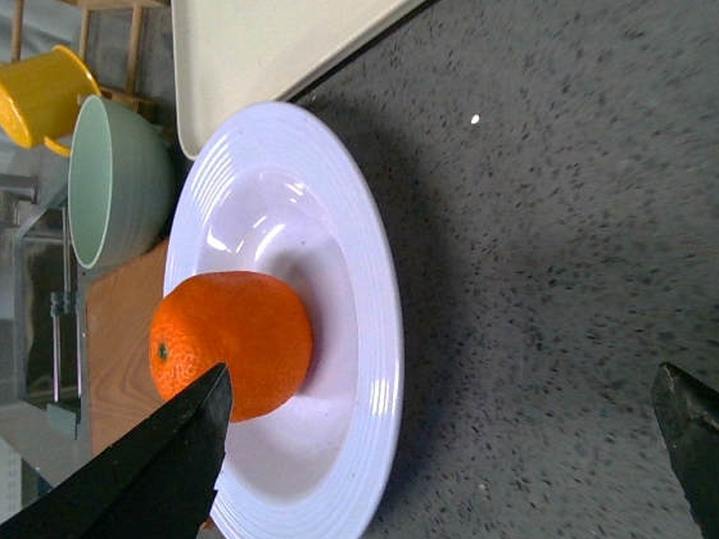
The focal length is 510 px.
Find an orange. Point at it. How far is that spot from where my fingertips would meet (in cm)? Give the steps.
Where the fingertips would meet: pixel (429, 376), depth ≈ 10.0 cm
Orange: pixel (239, 318), depth ≈ 22.6 cm
Ahead = object depth − fingertip depth = 22.6 − 10.0 = 12.6 cm
Right of the fingertips ≈ -7.4 cm
Down from the fingertips ≈ 0.3 cm
Total distance = √(ahead² + right² + down²) = √(12.6² + (-7.4)² + 0.3²) = 14.6 cm
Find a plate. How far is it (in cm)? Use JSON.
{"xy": [276, 200], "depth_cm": 26.1}
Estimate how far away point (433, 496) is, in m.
0.203
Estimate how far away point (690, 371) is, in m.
0.133
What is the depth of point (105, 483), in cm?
6.8
